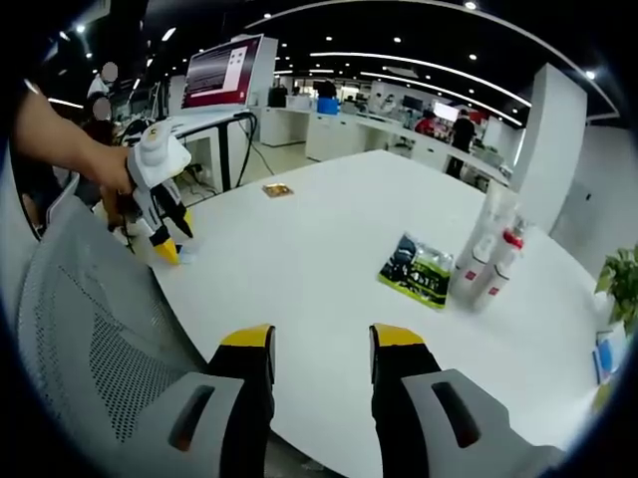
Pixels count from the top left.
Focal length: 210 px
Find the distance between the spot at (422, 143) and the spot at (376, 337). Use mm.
2465 millimetres
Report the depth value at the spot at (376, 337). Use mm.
92 millimetres
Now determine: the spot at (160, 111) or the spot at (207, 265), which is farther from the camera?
the spot at (160, 111)
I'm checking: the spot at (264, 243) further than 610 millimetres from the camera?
no
